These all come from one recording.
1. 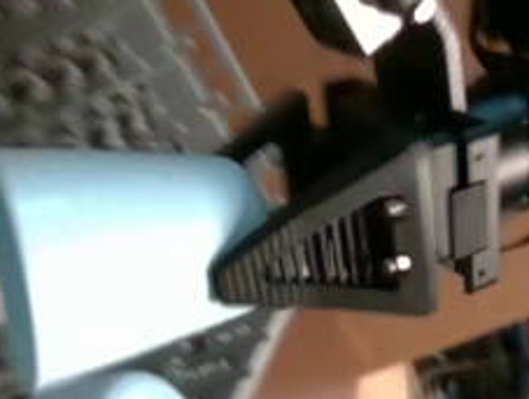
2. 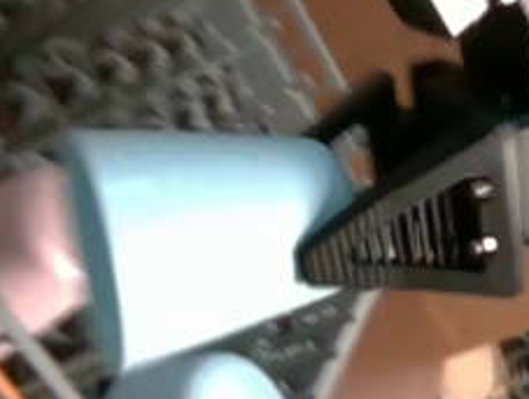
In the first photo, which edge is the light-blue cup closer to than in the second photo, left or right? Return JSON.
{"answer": "left"}
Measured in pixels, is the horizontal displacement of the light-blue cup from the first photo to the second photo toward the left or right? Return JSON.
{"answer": "right"}
